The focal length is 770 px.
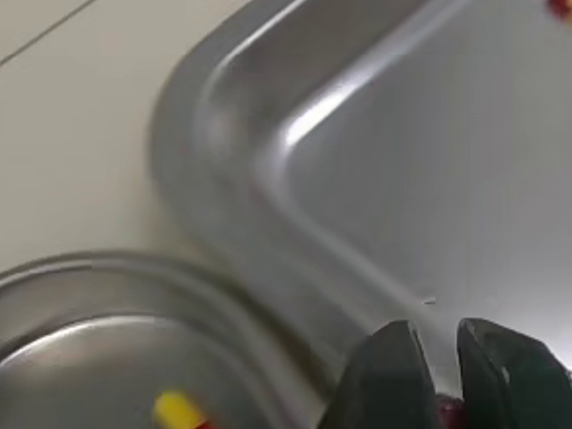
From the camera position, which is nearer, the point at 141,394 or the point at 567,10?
the point at 141,394

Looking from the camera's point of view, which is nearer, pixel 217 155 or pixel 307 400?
pixel 307 400

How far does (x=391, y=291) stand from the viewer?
0.19m

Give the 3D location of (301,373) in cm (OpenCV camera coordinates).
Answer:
(0.4, 3.5, 16.6)

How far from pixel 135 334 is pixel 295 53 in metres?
0.09

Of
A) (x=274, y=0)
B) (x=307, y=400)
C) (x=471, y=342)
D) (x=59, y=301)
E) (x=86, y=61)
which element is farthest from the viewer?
(x=86, y=61)

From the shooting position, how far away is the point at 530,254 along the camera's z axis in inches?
7.34

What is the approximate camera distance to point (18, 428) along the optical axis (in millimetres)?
181

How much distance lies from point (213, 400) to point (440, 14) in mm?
136

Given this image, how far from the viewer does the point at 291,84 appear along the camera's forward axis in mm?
218

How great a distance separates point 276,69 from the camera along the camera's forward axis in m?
0.21

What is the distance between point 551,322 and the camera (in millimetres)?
175

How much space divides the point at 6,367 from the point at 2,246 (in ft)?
0.14

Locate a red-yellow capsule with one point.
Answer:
[446, 418]

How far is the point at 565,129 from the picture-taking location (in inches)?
8.12

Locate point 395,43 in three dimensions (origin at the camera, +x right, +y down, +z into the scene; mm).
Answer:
(33, -51, 233)

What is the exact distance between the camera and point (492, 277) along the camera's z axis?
0.605ft

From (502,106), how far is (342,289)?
78mm
